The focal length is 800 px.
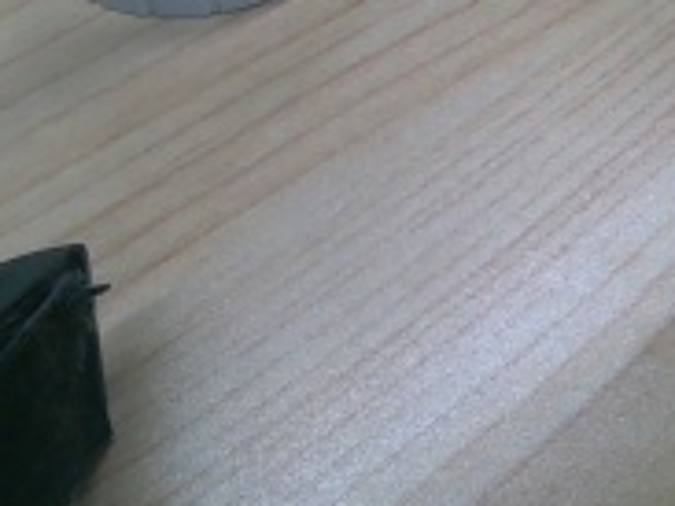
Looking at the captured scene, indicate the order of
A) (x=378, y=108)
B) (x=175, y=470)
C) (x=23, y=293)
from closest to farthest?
(x=23, y=293) → (x=175, y=470) → (x=378, y=108)

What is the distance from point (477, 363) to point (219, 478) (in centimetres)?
3.4

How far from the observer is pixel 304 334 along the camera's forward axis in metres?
0.102

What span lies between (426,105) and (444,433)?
4.8 cm

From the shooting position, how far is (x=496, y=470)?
0.304 ft

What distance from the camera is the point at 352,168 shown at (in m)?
0.112

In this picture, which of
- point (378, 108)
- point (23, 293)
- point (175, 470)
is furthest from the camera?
point (378, 108)

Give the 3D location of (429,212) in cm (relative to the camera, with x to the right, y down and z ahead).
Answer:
(1.3, -0.6, 10.8)

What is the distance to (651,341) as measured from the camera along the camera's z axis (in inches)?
3.86

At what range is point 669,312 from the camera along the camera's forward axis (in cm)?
10.0

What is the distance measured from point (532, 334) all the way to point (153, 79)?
0.219 feet

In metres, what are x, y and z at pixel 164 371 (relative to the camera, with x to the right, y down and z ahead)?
(-0.021, 0.015, 0.100)

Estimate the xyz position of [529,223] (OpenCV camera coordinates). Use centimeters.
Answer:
(2.6, -0.4, 10.6)

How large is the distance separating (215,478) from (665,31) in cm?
9.2

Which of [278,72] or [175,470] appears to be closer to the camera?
[175,470]

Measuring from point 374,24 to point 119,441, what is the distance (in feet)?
0.232

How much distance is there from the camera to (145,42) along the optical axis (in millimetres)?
124

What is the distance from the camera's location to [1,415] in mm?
69

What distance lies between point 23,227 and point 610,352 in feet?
0.259

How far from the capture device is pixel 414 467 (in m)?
0.093

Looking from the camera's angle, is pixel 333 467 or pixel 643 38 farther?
pixel 643 38

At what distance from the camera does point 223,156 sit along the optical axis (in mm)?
114
